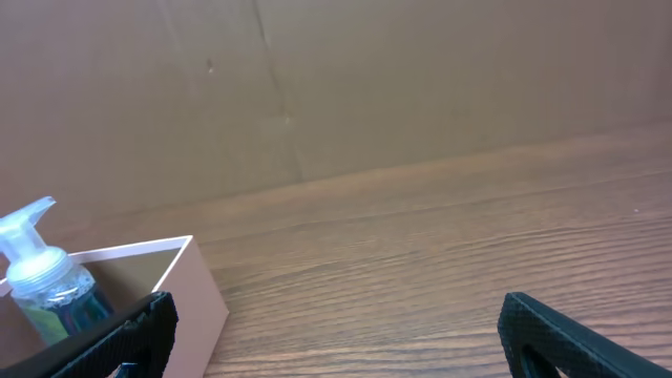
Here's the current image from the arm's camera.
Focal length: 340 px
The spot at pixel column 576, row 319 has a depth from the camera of twenty-eight centimetres.
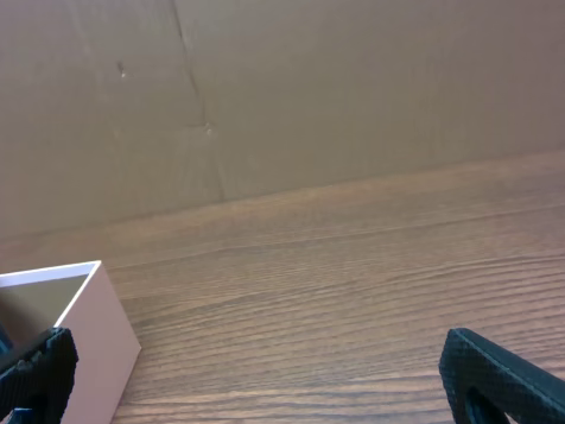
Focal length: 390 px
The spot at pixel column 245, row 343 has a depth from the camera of thirty-five centimetres.
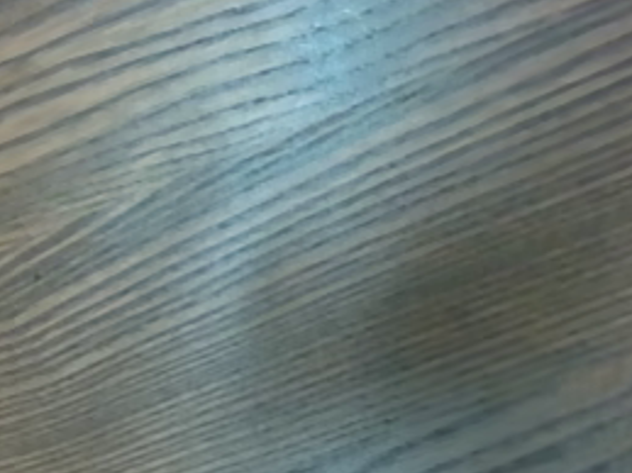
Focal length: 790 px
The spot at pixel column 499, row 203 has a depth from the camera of twenty-two centimetres.
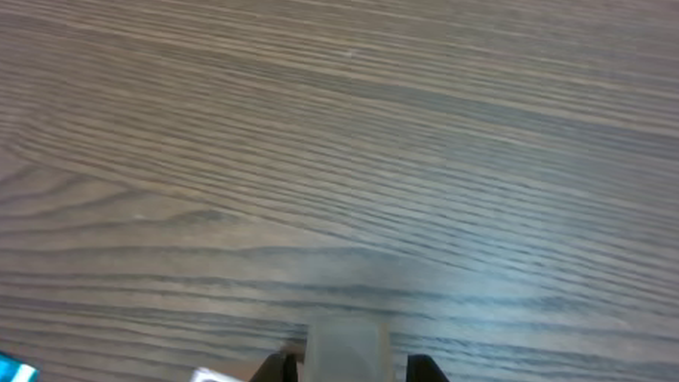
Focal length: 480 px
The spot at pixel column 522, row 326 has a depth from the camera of twenty-three centimetres.
